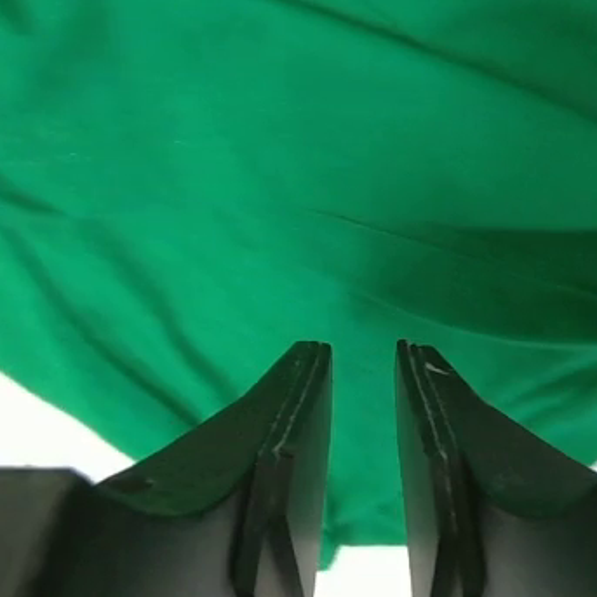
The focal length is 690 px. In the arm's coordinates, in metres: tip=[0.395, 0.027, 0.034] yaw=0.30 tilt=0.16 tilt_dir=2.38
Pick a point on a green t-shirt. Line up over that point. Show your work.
Green t-shirt: at (549, 110)
Where the gripper would land: (359, 277)
Gap right in the picture ≈ 0.036 m
Gap up in the picture ≈ 0.046 m
Picture right, in the arm's axes = (cos(yaw), sin(yaw)) = (cos(0.30), sin(0.30)) = (0.955, 0.296)
Picture up, in the arm's axes = (-sin(yaw), cos(yaw)) = (-0.296, 0.955)
Move = gap right × picture right + gap up × picture up = 0.036 × (0.955, 0.296) + 0.046 × (-0.296, 0.955) = (0.021, 0.055) m
New position = tip + move = (0.395, 0.027) + (0.021, 0.055) = (0.416, 0.082) m
Length of the move = √(0.021² + 0.055²) = 0.059 m
Lined up already (within 0.02 m)? 0.059 ≥ 0.02, so no
